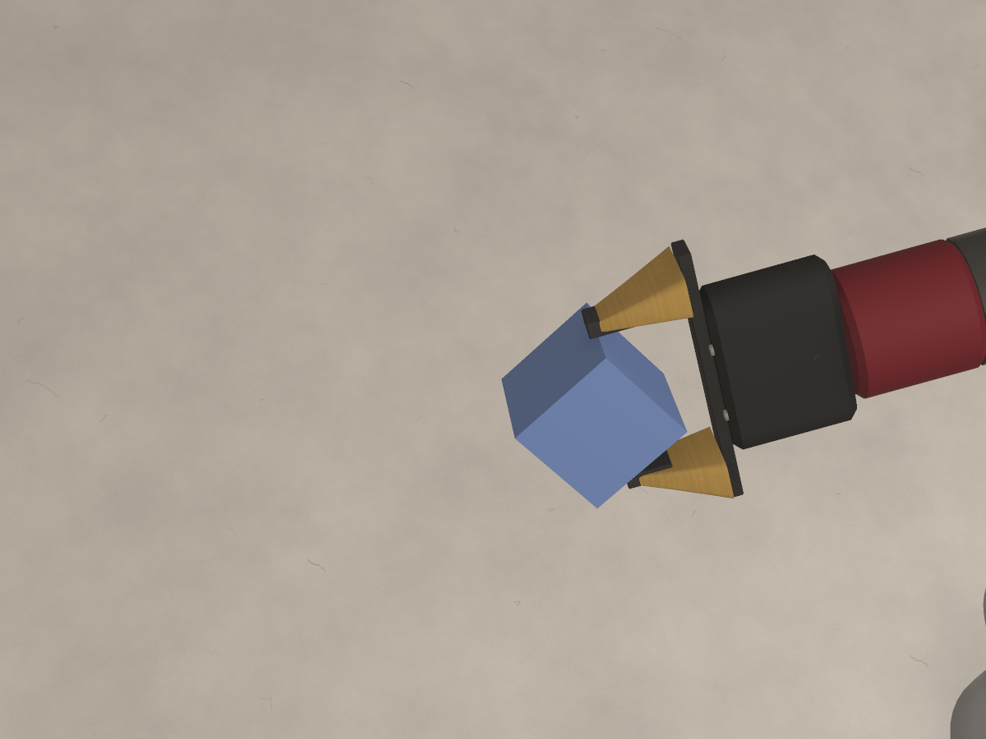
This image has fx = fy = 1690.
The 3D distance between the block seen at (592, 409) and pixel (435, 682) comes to 18.6 centimeters.
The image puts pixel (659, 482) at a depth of 76.0 centimeters.
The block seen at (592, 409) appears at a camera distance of 71.9 centimeters.
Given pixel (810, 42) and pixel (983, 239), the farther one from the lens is pixel (810, 42).
